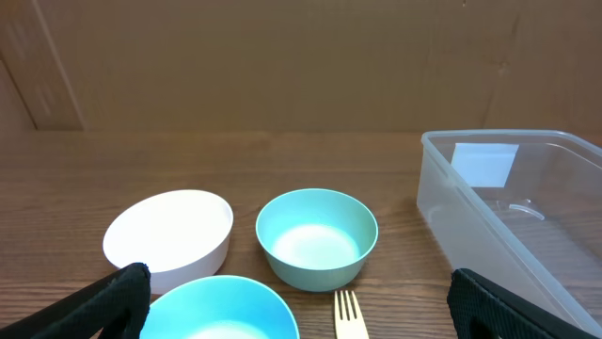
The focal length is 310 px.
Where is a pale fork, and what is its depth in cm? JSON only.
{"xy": [348, 312], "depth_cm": 26.7}
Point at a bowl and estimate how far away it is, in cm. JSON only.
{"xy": [316, 227], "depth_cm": 35.5}
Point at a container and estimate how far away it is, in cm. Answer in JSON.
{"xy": [511, 188], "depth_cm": 40.3}
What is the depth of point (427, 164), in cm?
34.7
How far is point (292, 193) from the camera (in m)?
0.34
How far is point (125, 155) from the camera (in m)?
0.52
